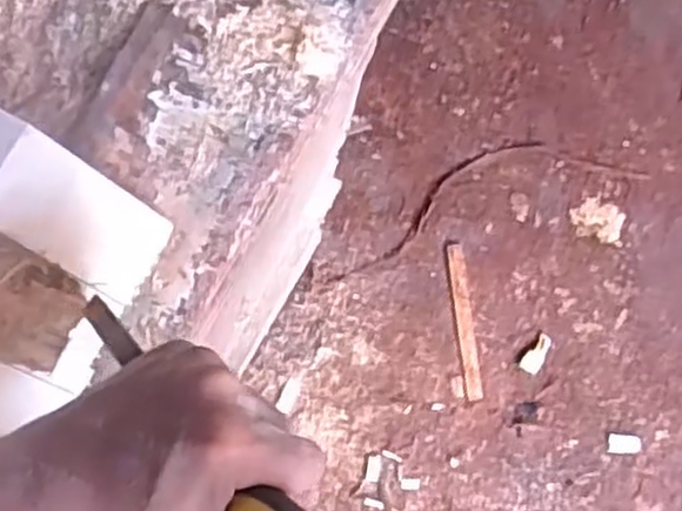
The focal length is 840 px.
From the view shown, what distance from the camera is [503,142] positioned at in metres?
1.395

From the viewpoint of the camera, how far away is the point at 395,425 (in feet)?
4.237

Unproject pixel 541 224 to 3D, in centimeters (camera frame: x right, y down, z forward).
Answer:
(32.0, -4.5, 137.8)

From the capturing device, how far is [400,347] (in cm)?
131.1

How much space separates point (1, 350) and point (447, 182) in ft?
3.332

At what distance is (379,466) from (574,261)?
1.490 ft

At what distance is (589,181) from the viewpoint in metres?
1.398

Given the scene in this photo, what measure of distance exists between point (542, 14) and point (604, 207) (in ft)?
1.123

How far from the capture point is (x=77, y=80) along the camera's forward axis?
0.503 m

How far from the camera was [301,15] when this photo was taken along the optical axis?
0.487 m

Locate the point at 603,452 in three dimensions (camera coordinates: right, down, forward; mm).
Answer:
(410, 312, 1316)

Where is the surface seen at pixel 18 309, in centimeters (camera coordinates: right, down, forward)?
(-17.2, 2.9, 44.1)

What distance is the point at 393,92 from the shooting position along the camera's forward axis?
4.606ft

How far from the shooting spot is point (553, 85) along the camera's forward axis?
1427mm

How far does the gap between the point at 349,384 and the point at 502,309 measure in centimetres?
27.2

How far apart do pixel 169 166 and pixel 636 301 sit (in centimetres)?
105.2

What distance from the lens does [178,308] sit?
0.471 metres

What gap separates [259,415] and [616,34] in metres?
1.327
